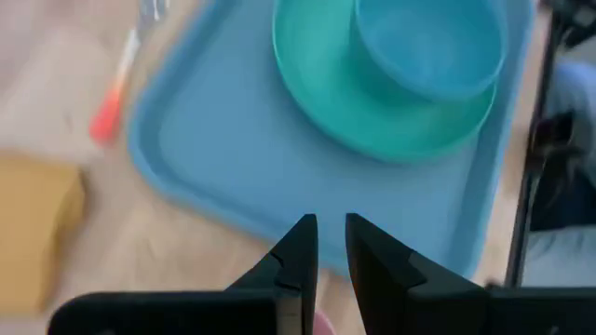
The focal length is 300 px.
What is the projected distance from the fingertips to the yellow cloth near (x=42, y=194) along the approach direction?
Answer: Approximately 123 millimeters.
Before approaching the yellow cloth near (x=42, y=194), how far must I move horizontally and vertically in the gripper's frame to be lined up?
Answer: You'd move 220 millimeters left and 45 millimeters down.
